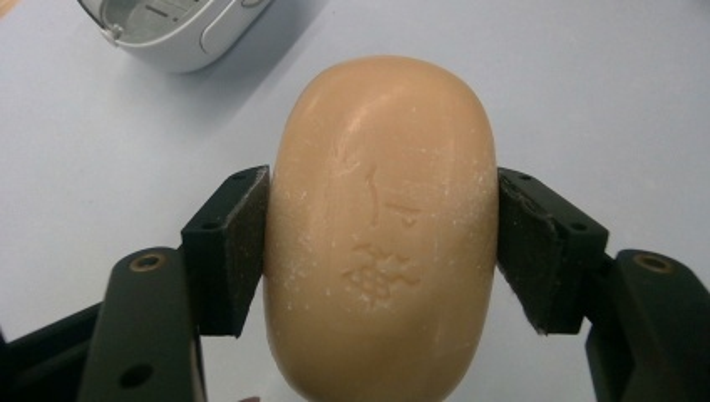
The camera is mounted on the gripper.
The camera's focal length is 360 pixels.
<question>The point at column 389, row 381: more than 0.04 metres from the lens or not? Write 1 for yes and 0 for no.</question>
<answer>1</answer>
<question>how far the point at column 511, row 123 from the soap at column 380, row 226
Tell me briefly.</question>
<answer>Somewhere around 0.166 metres.</answer>
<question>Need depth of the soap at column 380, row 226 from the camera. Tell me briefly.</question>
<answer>Estimated at 0.077 metres.</answer>
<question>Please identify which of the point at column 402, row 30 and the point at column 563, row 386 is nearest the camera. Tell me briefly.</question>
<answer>Closer: the point at column 563, row 386</answer>
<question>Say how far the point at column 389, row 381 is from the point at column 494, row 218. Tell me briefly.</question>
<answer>Roughly 0.046 metres in a straight line.</answer>
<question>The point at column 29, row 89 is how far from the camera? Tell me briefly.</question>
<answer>About 0.242 metres from the camera.</answer>
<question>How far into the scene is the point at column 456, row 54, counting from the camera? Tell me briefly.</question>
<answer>The point at column 456, row 54 sits about 0.222 metres away.</answer>
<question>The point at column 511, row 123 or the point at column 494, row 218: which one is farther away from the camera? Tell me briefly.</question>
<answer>The point at column 511, row 123 is further.</answer>
